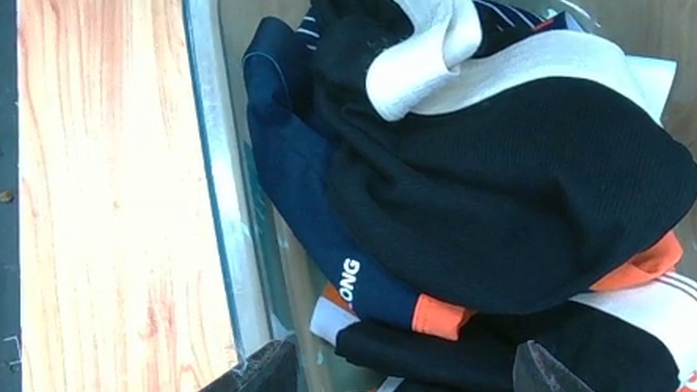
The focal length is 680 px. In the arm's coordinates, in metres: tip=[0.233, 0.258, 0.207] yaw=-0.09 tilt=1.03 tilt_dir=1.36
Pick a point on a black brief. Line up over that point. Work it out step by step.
Black brief: at (509, 198)
Where the gripper would land: (355, 366)
Gap right in the picture ~ 0.054 m
Gap up in the picture ~ 0.062 m
Picture right, in the arm's axes = (cos(yaw), sin(yaw)) = (cos(-0.09), sin(-0.09)) = (0.996, -0.090)
Picture up, in the arm's axes = (-sin(yaw), cos(yaw)) = (0.090, 0.996)
Move = gap right * picture right + gap up * picture up = 0.054 * (0.996, -0.090) + 0.062 * (0.090, 0.996) = (0.059, 0.057) m
New position = tip + move = (0.233, 0.258) + (0.059, 0.057) = (0.292, 0.315) m
Distance to move = sqrt(0.059**2 + 0.057**2) = 0.082 m
Lined up to begin with (within 0.02 m)? 0.082 >= 0.02, so no
